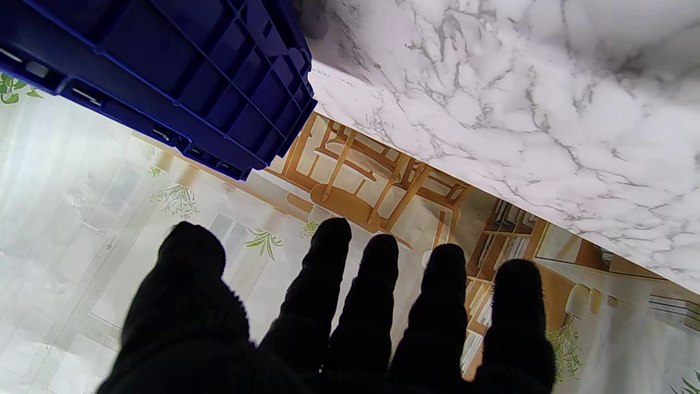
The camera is 0.140 m above the tabletop.
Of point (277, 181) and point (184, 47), point (277, 181) is higher.
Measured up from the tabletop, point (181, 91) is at 0.117 m.
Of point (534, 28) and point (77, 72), point (77, 72) is higher.
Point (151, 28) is 0.103 m above the tabletop.
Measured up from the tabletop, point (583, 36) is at 0.000 m.
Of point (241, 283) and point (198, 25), point (198, 25) is lower.
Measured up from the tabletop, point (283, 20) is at 0.037 m.
